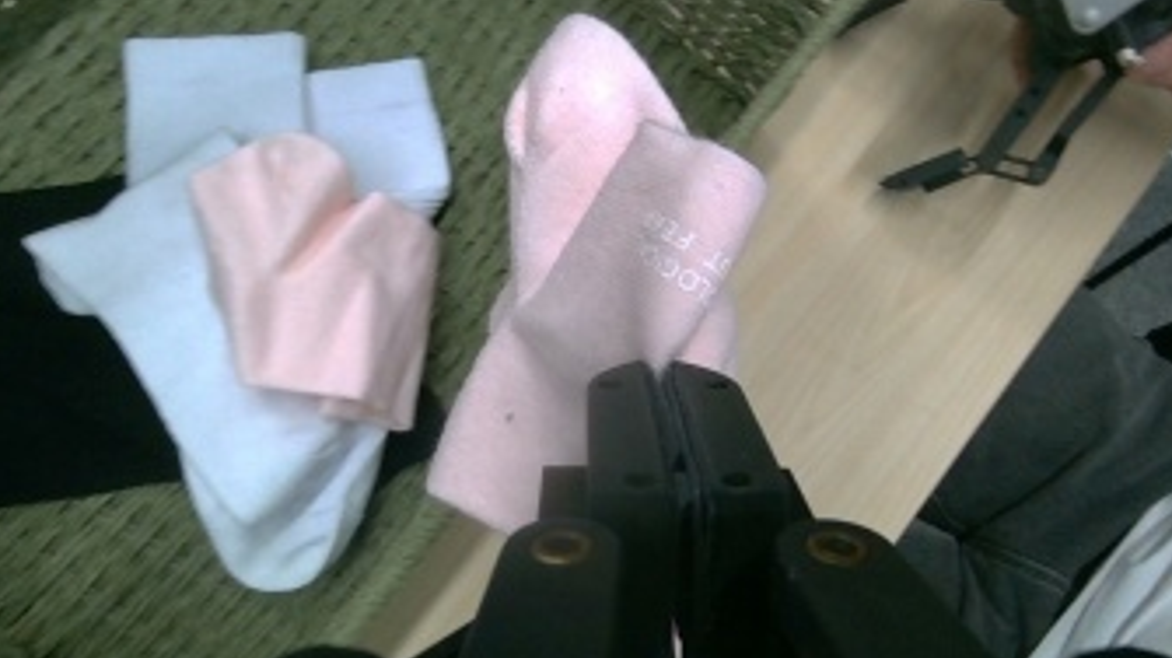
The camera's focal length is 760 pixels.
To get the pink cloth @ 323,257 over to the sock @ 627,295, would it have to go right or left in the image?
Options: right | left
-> right
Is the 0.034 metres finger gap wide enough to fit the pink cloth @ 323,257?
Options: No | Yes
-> No
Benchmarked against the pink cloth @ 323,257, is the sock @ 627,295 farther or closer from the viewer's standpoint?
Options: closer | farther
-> closer
